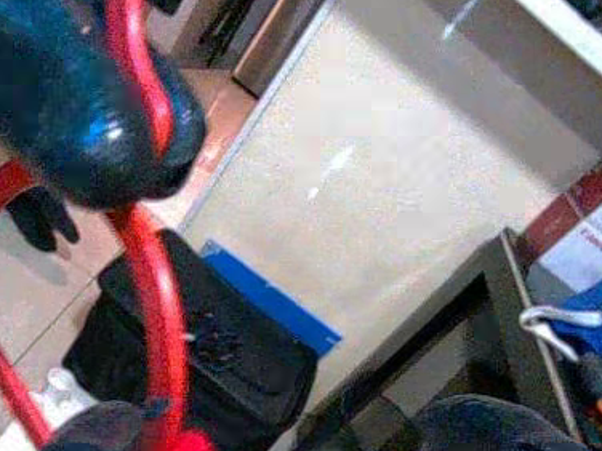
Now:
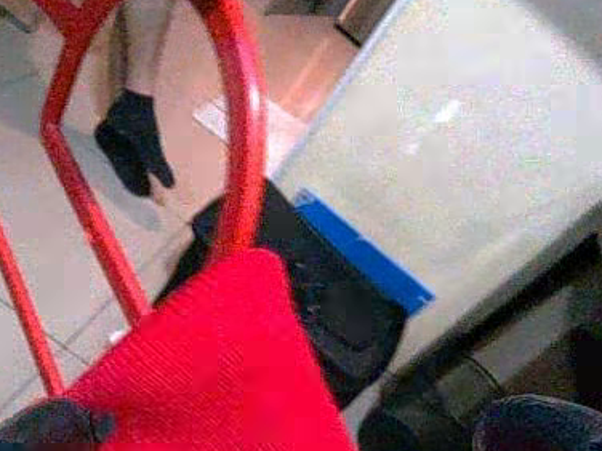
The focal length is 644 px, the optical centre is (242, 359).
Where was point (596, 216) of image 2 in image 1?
[481, 257]
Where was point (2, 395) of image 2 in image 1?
out of view
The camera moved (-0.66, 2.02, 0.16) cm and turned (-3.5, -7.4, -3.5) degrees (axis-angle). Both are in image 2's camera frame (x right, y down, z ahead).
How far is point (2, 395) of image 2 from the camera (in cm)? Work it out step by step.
Same point in image 1: out of view, so can't triangulate
Depth ~ 103.0 cm
